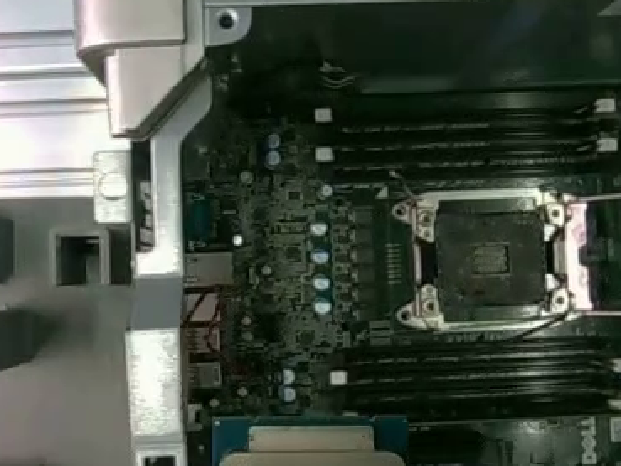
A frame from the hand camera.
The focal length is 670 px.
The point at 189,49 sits 212 millimetres from the camera.
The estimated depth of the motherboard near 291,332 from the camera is 357 millimetres.
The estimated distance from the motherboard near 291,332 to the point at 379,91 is 138 millimetres.
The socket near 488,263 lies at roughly 363 millimetres from the camera.
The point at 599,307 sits 369 millimetres from the camera.
